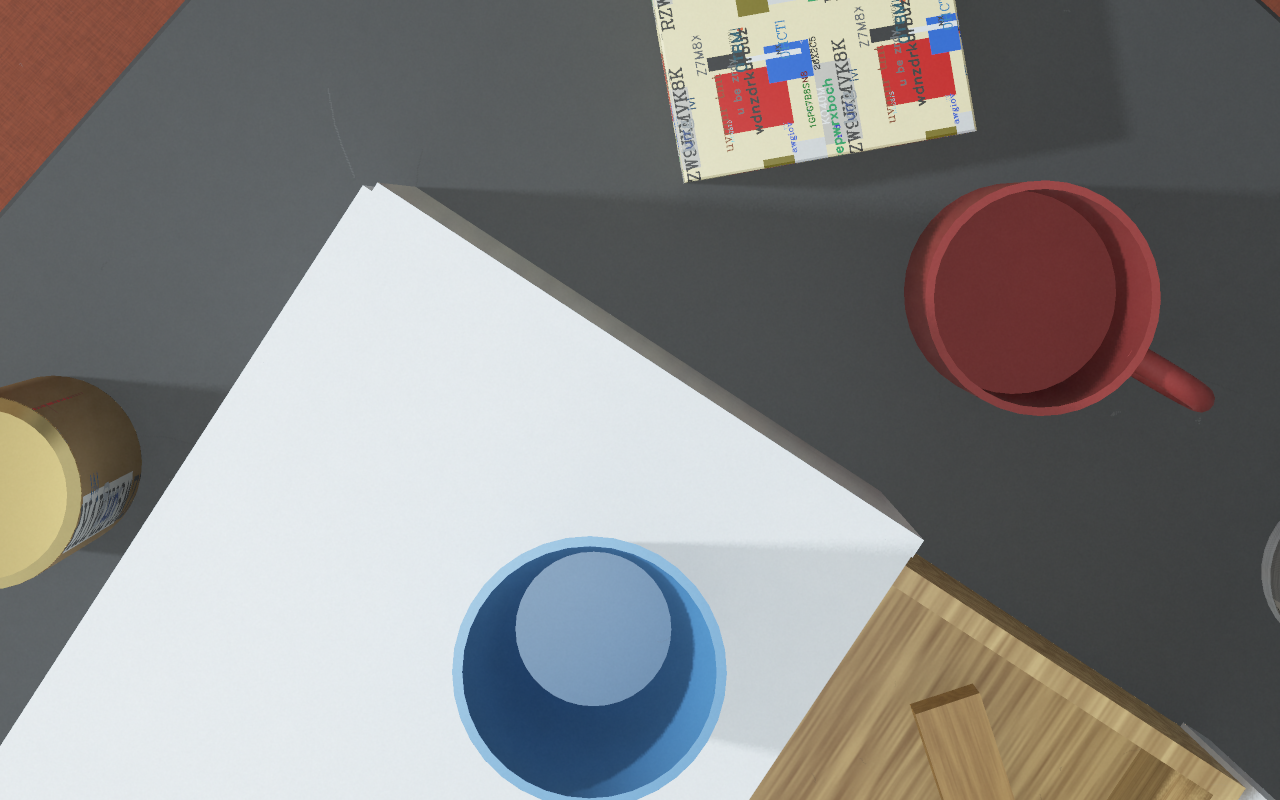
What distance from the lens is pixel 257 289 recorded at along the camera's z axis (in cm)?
103.1

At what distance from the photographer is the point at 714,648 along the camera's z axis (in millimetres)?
797

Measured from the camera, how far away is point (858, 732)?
3.391 ft

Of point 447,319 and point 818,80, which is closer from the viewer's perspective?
point 447,319

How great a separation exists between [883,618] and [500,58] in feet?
0.844

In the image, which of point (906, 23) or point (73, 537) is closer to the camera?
point (73, 537)

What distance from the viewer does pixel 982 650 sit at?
103.2 centimetres

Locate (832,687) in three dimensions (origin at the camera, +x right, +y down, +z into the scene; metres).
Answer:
(0.073, 0.110, 1.032)

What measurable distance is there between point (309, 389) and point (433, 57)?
0.641ft

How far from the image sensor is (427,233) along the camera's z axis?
87.5cm

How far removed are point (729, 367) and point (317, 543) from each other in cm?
21.4

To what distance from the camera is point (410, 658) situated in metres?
0.885

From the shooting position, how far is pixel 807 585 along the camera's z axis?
88.4cm

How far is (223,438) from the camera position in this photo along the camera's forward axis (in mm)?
880

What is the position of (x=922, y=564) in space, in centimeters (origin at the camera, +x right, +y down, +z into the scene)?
(10.3, 6.0, 98.9)

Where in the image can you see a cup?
[589,671]

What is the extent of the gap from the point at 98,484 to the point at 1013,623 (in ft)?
1.095
